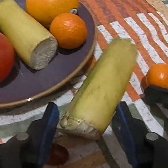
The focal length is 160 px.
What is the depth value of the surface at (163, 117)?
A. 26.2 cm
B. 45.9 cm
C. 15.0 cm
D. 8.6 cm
C
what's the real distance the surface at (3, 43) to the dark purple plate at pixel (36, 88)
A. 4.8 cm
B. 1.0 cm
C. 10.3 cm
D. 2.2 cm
A
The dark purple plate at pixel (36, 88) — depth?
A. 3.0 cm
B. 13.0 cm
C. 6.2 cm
B
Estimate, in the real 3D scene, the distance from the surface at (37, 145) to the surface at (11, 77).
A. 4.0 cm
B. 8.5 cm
B
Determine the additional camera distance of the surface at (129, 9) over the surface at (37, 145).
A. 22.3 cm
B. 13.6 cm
B
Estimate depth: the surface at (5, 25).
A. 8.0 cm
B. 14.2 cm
B
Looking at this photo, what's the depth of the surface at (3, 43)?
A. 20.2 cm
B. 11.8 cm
B
